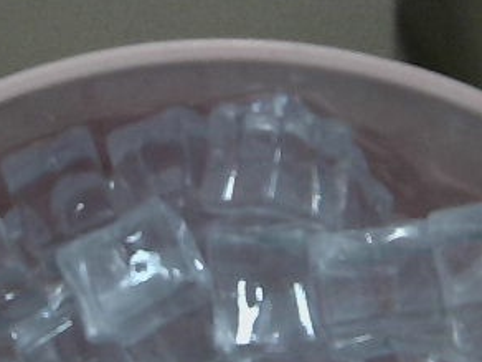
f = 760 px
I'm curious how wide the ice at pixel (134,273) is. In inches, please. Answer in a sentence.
For the ice at pixel (134,273), the width is 1.0 inches.
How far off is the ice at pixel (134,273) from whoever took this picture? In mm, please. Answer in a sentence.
Seen from the camera, the ice at pixel (134,273) lies at a depth of 155 millimetres.
